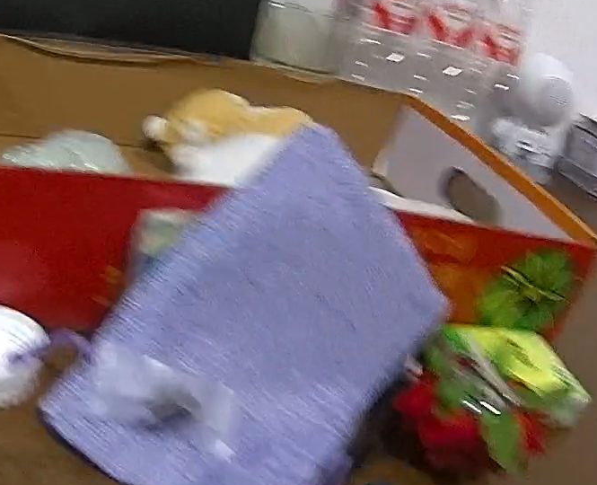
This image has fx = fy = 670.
Report the depth value at the spot at [325, 234].
24.4 cm or so.
Compute the depth of the spot at [392, 427] in camera coordinates.
Maybe 25.9 cm.
which one closer to camera, the spot at [302, 383] or the spot at [419, 14]?
Pretty sure it's the spot at [302, 383].
What is the Euclidean distance between the spot at [57, 271] and the spot at [257, 131]?
17.4 cm
How far does the spot at [257, 131] lie from the point of view of this shot?
37.8 cm, roughly.
